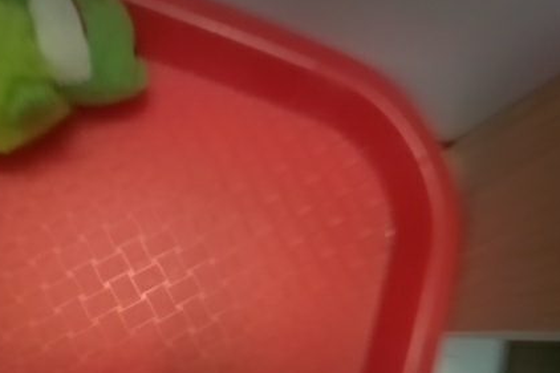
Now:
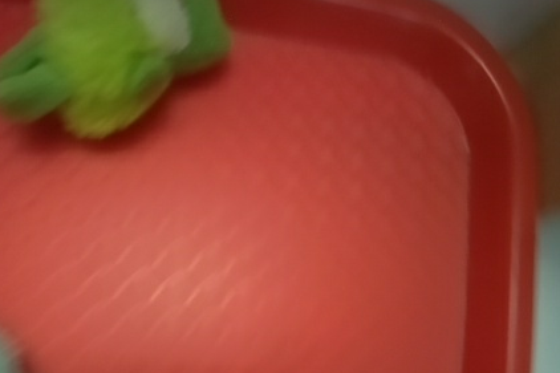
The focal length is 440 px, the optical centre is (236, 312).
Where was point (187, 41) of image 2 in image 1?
[88, 74]
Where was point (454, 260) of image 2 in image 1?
[352, 348]
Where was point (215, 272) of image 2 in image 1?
[87, 321]
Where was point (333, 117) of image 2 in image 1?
[250, 176]
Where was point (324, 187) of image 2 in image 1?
[225, 249]
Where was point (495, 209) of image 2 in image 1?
[403, 302]
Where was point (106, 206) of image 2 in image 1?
out of view
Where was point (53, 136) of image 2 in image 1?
out of view
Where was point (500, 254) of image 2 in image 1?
[398, 351]
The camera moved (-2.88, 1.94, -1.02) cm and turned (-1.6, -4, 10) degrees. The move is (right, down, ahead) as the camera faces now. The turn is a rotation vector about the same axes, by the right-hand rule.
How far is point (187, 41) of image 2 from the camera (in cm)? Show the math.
Match in image 1: (88, 74)
Lens distortion: too large to triangulate
Depth by eye ~ 12.5 cm
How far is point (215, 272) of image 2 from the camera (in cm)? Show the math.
Match in image 1: (87, 321)
Lens distortion: small
Corrected for the turn = (87, 321) rotated by (1.6, 4, -10) degrees = (123, 331)
Parallax in x = 123 - 215 = -92 px
Pixels from centre = 123 - 236 = -113 px
Depth = (focal length * move right - pixels from centre * move ahead) / parallax = (440 * (-2.88) - (-113) * (-1.02)) / (-92) = (-1267.2 - 115.26) / (-92) = -1382.46 / (-92) = 15.0 cm
